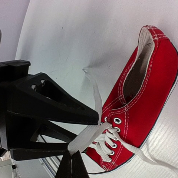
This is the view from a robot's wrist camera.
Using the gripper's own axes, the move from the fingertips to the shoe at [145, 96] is eight centimetres to the right, three centimetres up and four centimetres forward.
